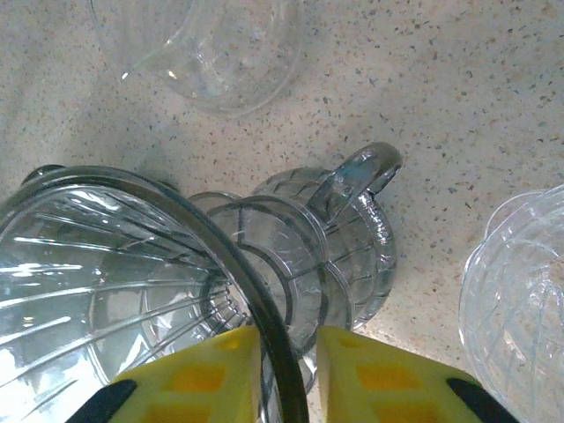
The spot at [387, 25] is at a depth of 20.7 centimetres.
The depth at the spot at [246, 174] is 25.8 centimetres.
The spot at [284, 123] has a depth from the camera of 24.1 centimetres.
Straight-line distance, the spot at [48, 124] to the spot at [532, 155]: 41.7 centimetres.
